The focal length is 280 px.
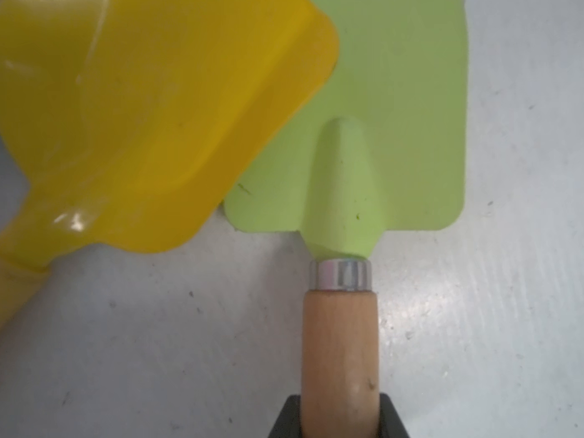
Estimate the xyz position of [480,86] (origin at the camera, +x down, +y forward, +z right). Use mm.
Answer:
(-48, 105, 73)

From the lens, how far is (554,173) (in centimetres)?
10.8

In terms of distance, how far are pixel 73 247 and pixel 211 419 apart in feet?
0.224

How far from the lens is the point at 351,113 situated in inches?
3.43

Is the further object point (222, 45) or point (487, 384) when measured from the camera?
point (487, 384)

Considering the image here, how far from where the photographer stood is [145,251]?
3.41 inches

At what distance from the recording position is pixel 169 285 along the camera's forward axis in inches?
3.83

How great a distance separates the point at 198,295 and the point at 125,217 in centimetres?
3.2

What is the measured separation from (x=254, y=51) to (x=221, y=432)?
0.116 meters

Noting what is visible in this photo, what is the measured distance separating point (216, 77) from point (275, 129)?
19mm

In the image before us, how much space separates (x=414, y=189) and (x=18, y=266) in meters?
0.112

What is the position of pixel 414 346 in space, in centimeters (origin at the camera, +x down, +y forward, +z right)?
(4.7, 10.4, 4.9)

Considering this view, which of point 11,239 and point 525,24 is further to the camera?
point 525,24

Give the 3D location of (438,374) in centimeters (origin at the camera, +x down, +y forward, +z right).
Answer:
(5.9, 10.5, 6.0)

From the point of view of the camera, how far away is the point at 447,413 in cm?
10.5

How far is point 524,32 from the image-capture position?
106 millimetres

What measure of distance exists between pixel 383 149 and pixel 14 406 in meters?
0.139

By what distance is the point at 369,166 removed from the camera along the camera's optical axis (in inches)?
3.41

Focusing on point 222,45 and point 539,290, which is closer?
point 222,45

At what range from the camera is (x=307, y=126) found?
88mm

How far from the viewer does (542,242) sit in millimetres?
108
